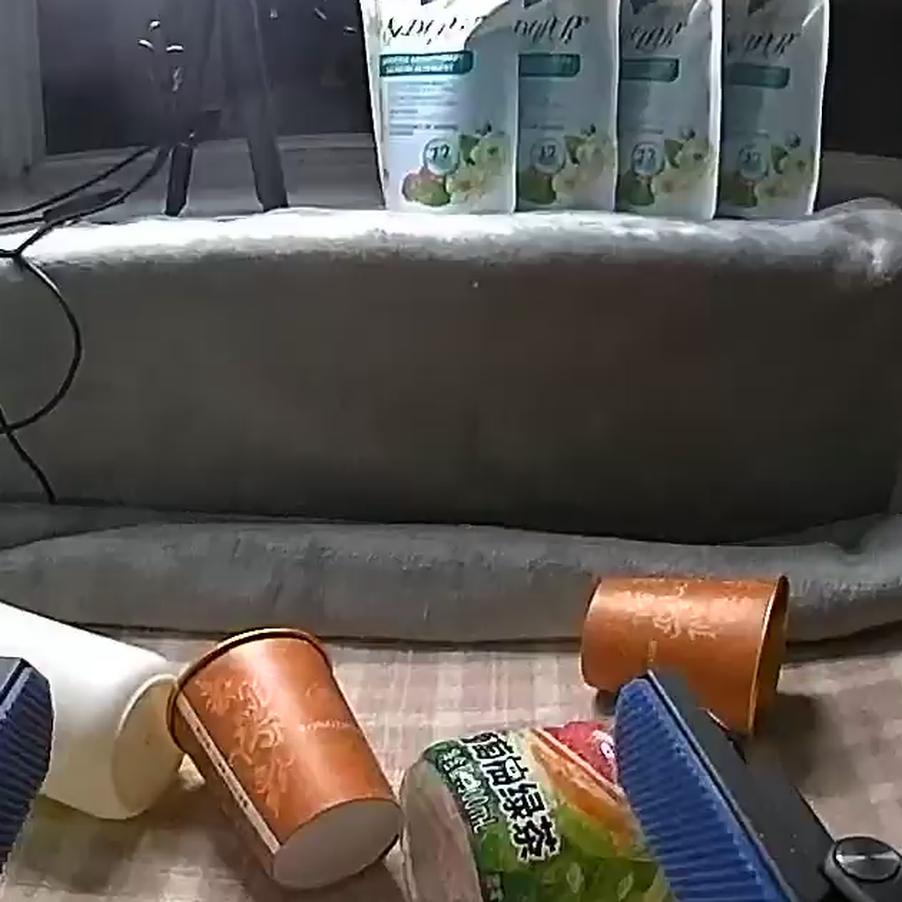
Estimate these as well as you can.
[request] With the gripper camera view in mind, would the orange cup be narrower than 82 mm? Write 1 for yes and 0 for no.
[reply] 1
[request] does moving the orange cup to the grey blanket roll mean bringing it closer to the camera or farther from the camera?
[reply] farther
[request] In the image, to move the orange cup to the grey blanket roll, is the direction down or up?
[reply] up
